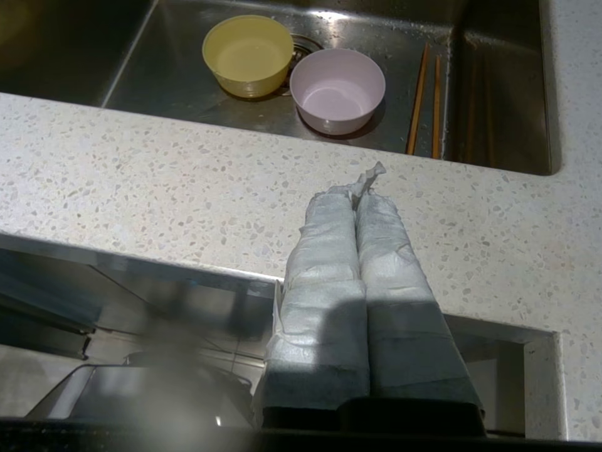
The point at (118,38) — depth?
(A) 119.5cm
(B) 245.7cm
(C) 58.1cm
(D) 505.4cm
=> C
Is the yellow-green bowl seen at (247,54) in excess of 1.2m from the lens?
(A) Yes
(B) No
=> B
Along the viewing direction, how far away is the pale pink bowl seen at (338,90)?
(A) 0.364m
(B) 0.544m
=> B
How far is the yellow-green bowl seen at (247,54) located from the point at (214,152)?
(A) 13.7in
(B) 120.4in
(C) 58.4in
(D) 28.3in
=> A
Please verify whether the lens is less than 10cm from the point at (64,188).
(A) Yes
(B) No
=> B
